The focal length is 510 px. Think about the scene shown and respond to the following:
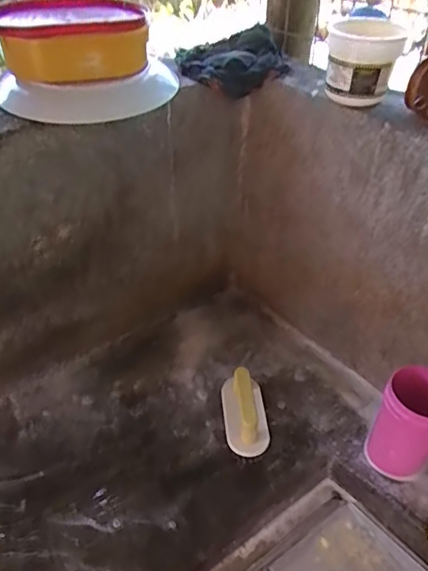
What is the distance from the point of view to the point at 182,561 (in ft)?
1.956

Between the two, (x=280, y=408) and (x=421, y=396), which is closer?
(x=421, y=396)

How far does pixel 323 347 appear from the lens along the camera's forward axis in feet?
2.849

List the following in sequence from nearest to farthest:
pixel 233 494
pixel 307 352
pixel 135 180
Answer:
1. pixel 233 494
2. pixel 135 180
3. pixel 307 352

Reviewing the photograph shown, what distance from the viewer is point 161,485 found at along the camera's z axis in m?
0.665

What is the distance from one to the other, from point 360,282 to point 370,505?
31.1 cm

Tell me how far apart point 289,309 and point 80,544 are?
19.89 inches

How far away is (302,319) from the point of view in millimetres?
891

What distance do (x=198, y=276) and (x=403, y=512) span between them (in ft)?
1.608

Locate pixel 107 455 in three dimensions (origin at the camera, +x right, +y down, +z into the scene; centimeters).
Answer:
(-15.2, 24.2, 70.5)

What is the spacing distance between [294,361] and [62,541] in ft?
1.477

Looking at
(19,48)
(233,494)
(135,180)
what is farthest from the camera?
(135,180)

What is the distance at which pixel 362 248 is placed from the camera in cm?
72.8

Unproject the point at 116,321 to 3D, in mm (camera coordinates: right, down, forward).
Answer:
(-162, 60, 847)

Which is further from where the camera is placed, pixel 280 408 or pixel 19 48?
pixel 280 408

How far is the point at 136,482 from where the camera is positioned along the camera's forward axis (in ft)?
2.202

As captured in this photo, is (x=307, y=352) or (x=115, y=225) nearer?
(x=115, y=225)

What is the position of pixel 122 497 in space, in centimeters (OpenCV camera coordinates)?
(-12.1, 28.2, 65.3)

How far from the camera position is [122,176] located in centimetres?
71.4

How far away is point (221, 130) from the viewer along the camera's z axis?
0.779 meters

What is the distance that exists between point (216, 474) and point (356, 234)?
38.1 centimetres

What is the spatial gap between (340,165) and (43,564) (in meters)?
0.629

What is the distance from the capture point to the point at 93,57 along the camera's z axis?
0.603 meters
